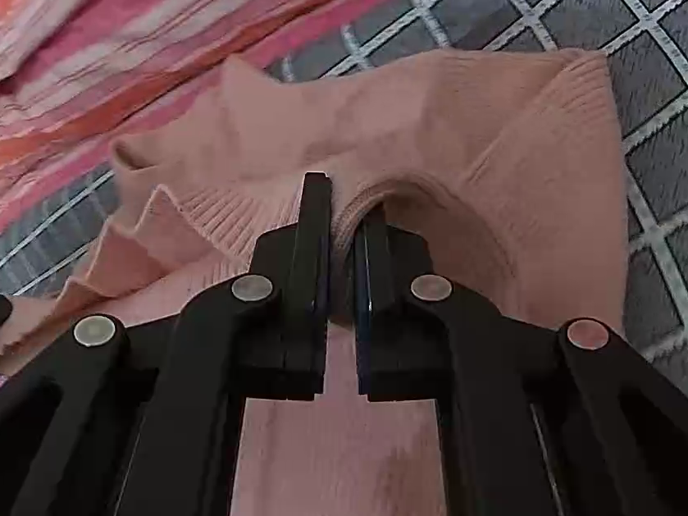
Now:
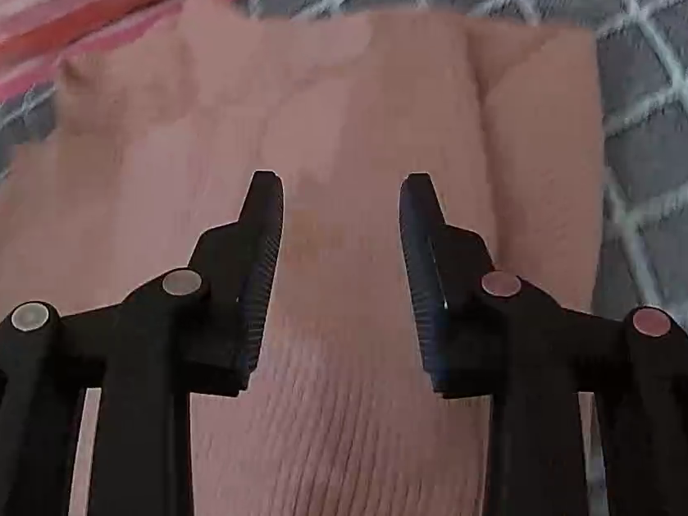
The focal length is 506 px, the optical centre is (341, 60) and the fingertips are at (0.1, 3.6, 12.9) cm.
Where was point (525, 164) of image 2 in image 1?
[549, 191]
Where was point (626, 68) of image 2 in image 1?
[641, 79]
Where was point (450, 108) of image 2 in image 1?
[477, 144]
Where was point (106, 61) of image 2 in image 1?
[157, 136]
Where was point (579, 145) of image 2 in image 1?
[601, 164]
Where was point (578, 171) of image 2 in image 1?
[601, 190]
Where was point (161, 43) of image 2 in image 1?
[206, 113]
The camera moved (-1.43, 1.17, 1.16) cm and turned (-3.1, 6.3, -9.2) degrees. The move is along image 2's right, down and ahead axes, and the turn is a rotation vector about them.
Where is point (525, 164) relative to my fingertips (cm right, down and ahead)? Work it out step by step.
Match in image 1: (549, 191)
Lens distortion: too large to triangulate
Estimated depth ≈ 16.0 cm
Right of the camera ≈ 6.2 cm
Down from the camera ≈ 3.5 cm
From the fingertips = (right, down, depth) - fingertips = (6.2, 3.5, 16.0) - (0.1, 3.6, 12.9) = (6.1, -0.1, 3.1) cm
Between the fingers? no
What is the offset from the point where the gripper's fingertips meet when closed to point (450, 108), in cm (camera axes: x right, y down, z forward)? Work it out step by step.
Match in image 1: (477, 144)
Lens distortion: small
With the camera's turn undone = (477, 144) rotated by (3.1, -6.3, 9.2) degrees = (406, 130)
Disparity in x = 406 - 450 = -44 px
Pixels from centre = 406 - 341 = 65 px
Depth = (focal length · move right - pixels from centre · move ahead) / disparity = (506 · (-1.43) - 65 · 1.16) / (-44) = (-723.58 - 75.4) / (-44) = -798.98 / (-44) = 18.2 cm
Right of the camera = (x - centre x) · depth / focal length = (450 - 341) · 18.2 / 506 = 3.9 cm
Down from the camera = (y - centre y) · depth / focal length = (108 - 60) · 18.2 / 506 = 1.7 cm
From the fingertips = (right, down, depth) - fingertips = (3.9, 1.7, 18.2) - (0.1, 3.6, 12.9) = (3.8, -1.9, 5.3) cm
Between the fingers? no
